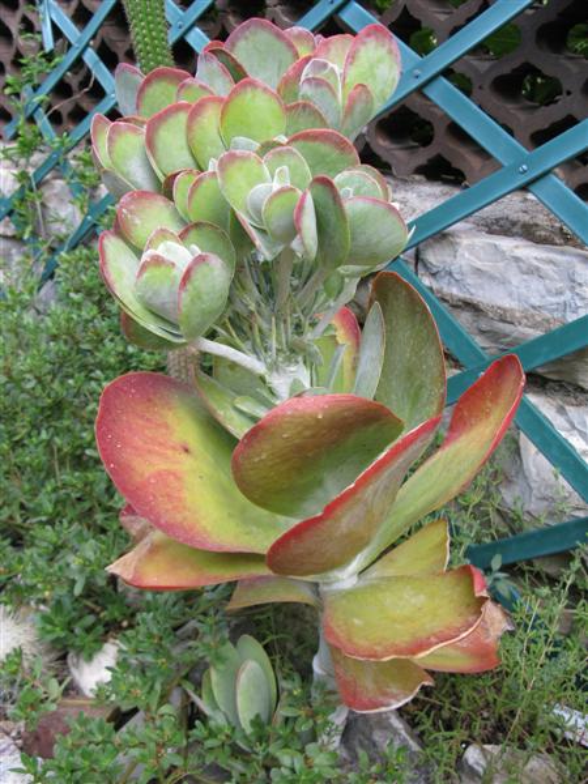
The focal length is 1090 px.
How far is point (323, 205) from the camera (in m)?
0.70
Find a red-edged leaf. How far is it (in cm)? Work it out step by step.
Pixel: (177, 465)
Opposite edges: (110, 384), (250, 552)
Size in pixels = √((250 − 110)² + (552 − 384)²) = 219 px
Actual size ≈ 15.8 cm
Depth = focal length × actual size ÷ size in pixels = 1090 × 15.8 ÷ 219 = 78.6 cm
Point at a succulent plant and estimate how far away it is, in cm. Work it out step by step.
Pixel: (286, 370)
Opposite edges: (218, 46), (365, 710)
Size in pixels = √((365 − 218)² + (710 − 46)²) = 680 px
Actual size ≈ 47.9 cm
Depth = focal length × actual size ÷ size in pixels = 1090 × 47.9 ÷ 680 = 76.8 cm
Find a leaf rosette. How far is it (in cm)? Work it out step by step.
Pixel: (324, 497)
Opposite edges: (101, 410), (505, 618)
Size in pixels = √((505 − 101)² + (618 − 410)²) = 454 px
Actual size ≈ 32.5 cm
Depth = focal length × actual size ÷ size in pixels = 1090 × 32.5 ÷ 454 = 78.0 cm
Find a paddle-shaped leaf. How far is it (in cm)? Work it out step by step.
Pixel: (457, 448)
Opposite edges: (366, 563), (520, 365)
Size in pixels = √((520 − 366)² + (563 − 365)²) = 251 px
Actual size ≈ 18.6 cm
Depth = focal length × actual size ÷ size in pixels = 1090 × 18.6 ÷ 251 = 80.8 cm
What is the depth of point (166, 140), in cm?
75.2
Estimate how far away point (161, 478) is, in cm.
77.3
